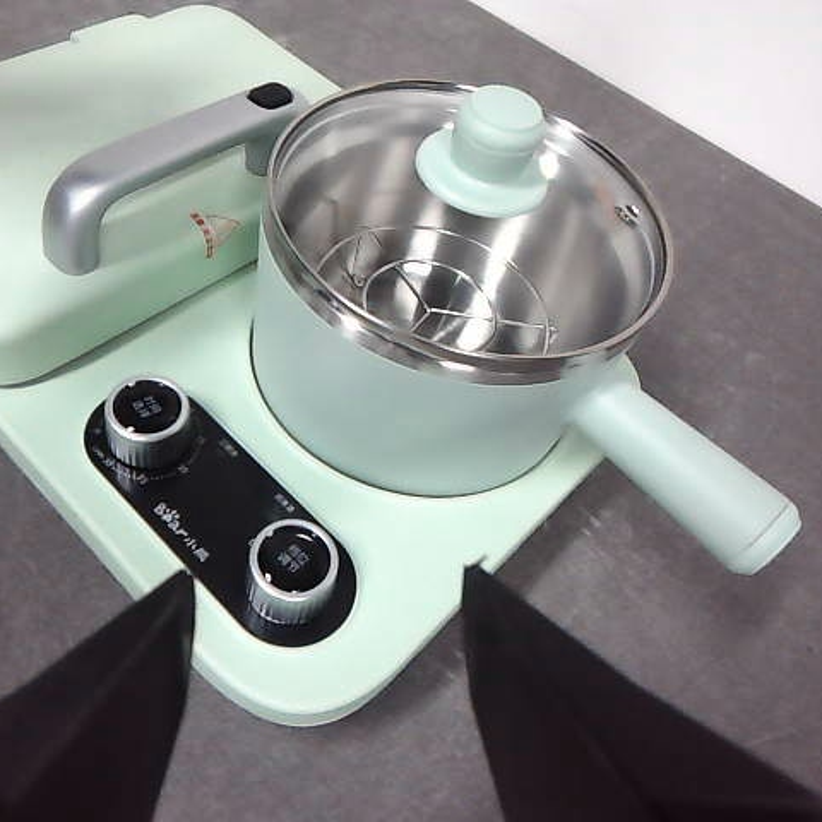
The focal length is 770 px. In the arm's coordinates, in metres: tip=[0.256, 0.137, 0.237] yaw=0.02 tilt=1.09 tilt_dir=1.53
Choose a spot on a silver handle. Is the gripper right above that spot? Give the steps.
Silver handle: pixel (134, 172)
Spot straight below the gripper: below the picture
Gap right in the picture ≈ -0.072 m
Gap up in the picture ≈ 0.218 m
Picture right, in the arm's axes = (cos(yaw), sin(yaw)) = (cos(0.02), sin(0.02)) = (1.000, 0.020)
Picture up, in the arm's axes = (-sin(yaw), cos(yaw)) = (-0.020, 1.000)
Move = gap right · picture right + gap up · picture up = -0.072 · (1.000, 0.020) + 0.218 · (-0.020, 1.000) = (-0.076, 0.217) m
Target = tip + move = (0.256, 0.137) + (-0.076, 0.217) = (0.180, 0.354) m
Length of the move = √((-0.076)² + 0.217²) = 0.230 m
Lined up (within 0.02 m)? 0.230 ≥ 0.02, so no
